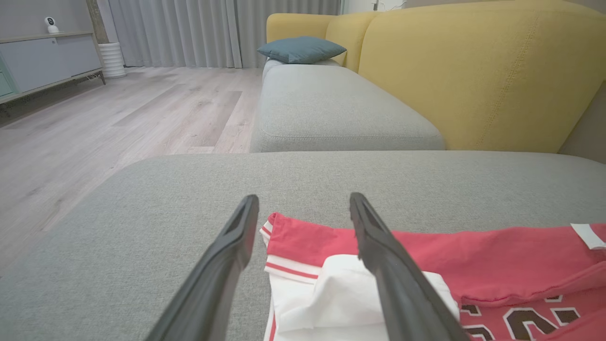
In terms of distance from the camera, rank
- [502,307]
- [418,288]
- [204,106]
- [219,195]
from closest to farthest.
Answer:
1. [418,288]
2. [502,307]
3. [219,195]
4. [204,106]

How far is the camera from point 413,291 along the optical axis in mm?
61

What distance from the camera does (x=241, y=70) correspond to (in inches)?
125.56

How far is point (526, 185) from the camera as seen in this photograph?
0.356 m

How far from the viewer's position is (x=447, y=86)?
2.305 ft

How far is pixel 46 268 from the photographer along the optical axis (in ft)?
0.749

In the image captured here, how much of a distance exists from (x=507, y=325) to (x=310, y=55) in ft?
5.420

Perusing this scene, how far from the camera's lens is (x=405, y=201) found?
311 millimetres

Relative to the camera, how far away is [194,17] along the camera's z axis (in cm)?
300.3

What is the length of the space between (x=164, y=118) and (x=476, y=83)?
172.8cm

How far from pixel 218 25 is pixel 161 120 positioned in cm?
228.2

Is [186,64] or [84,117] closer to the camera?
[84,117]

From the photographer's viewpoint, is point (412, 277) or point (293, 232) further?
point (293, 232)

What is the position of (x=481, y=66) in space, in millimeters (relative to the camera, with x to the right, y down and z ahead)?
(462, -296, 581)

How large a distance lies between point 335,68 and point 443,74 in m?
0.807

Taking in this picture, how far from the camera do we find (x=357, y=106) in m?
0.721

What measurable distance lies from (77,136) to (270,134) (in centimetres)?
143.2

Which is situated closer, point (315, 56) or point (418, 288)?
point (418, 288)

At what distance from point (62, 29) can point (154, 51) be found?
1134mm

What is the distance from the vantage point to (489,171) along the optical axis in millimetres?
393

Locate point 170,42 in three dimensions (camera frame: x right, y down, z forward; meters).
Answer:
(-1.840, -1.925, 3.141)

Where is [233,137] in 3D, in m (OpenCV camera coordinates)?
(-0.408, -0.252, 1.353)

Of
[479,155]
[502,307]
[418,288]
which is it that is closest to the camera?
[418,288]
